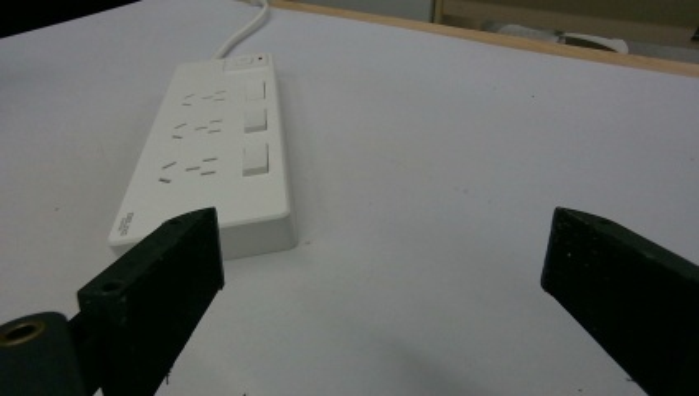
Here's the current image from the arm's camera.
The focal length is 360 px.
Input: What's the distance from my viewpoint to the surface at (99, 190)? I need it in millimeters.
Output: roughly 228 mm
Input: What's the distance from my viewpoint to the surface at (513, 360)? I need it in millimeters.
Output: roughly 139 mm
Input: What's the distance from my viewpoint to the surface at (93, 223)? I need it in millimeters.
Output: roughly 207 mm
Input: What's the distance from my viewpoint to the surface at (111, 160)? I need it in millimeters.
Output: roughly 253 mm
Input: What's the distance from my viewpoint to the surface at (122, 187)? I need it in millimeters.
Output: roughly 230 mm
